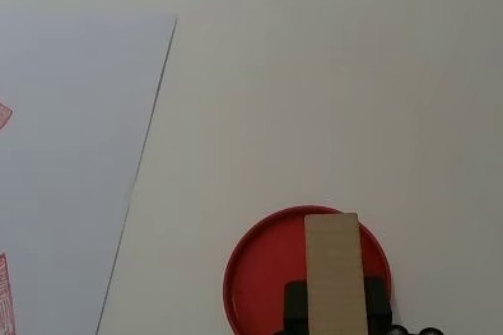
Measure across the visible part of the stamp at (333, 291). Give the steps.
Actual size ≈ 1.8 cm
Edges: (307, 293), (364, 290)
Size in pixels = sqrt((364 - 307)^2 + (293 - 290)^2) = 57 px
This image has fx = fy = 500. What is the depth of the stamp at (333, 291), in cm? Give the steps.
Depth = focal length * actual size / size in pixels = 500 * 1.8 / 57 = 15.8 cm
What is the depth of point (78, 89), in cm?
24.7
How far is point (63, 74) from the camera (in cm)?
25.2
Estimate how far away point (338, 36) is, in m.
0.255
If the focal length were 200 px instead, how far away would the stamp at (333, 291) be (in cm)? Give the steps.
Depth = focal length * actual size / size in pixels = 200 * 1.8 / 57 = 6.3 cm
